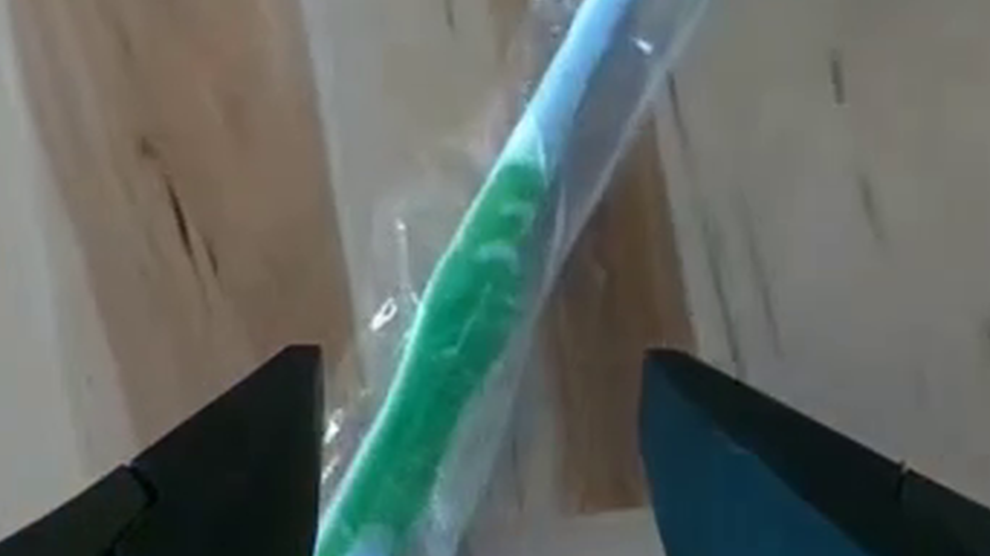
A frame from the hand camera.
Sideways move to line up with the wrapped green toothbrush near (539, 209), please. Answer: Right 0.9 cm.
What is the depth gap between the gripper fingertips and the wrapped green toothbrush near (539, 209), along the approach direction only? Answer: Around 2.1 cm.
